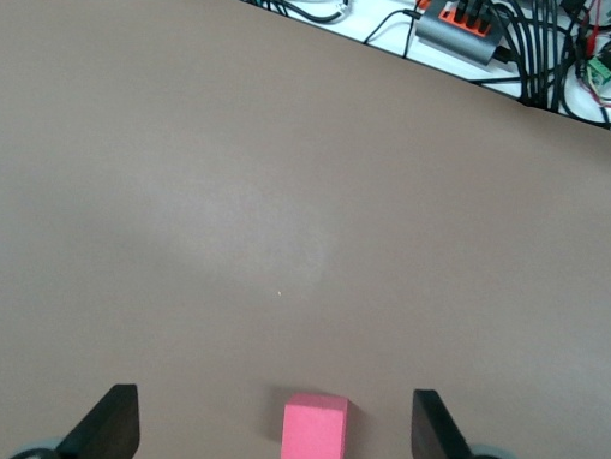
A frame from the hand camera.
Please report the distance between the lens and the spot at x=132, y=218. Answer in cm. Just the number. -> 59.2
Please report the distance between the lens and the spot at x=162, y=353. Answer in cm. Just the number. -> 55.7
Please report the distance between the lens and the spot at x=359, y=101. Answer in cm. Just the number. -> 56.3
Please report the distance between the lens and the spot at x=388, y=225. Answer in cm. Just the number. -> 53.5
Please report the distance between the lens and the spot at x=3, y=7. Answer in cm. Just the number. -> 68.1
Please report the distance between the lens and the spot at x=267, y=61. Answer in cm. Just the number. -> 59.4
